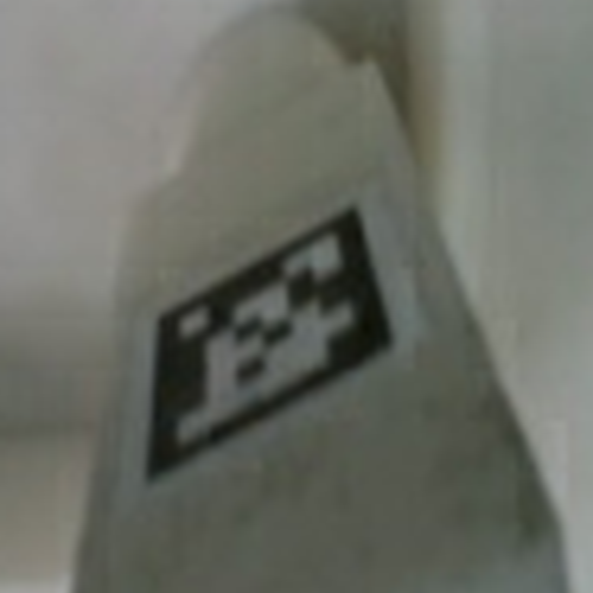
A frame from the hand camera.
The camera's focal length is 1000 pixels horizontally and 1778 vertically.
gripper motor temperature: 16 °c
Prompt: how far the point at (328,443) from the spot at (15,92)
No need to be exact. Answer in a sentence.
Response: The real-world distance between the point at (328,443) and the spot at (15,92) is approximately 0.08 m.

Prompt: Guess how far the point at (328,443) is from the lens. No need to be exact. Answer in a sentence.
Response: The z-distance from the camera to the point at (328,443) is 0.07 m.

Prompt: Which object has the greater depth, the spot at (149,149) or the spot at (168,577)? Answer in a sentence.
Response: Of the pair the spot at (149,149) and the spot at (168,577), the one farther out is the spot at (149,149).

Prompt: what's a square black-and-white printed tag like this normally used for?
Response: it's normally used so a camera can identify it and work out its position and orientation.

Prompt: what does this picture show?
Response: a blurry close-up of a greyish tapered object with a black-and-white square marker on it, against a pale background.

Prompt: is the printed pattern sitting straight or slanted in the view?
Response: it's slanted, with its right side higher than its left.

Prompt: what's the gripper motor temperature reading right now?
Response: 16 °c

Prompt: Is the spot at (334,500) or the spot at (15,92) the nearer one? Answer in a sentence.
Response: Between the spot at (334,500) and the spot at (15,92), the one more in the foreground is the spot at (334,500).

